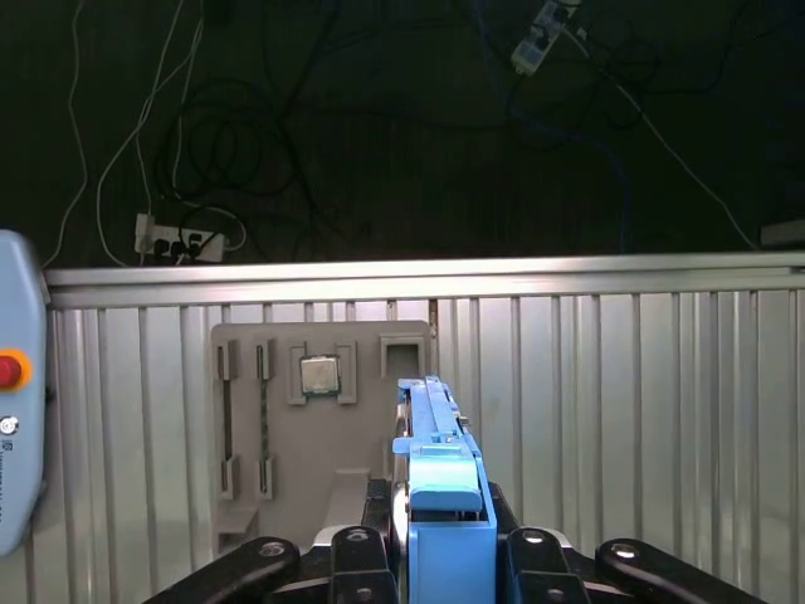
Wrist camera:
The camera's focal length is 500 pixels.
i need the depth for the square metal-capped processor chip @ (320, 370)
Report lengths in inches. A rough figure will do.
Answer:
approx. 18 inches
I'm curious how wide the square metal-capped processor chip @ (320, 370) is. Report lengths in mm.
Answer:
approx. 35 millimeters
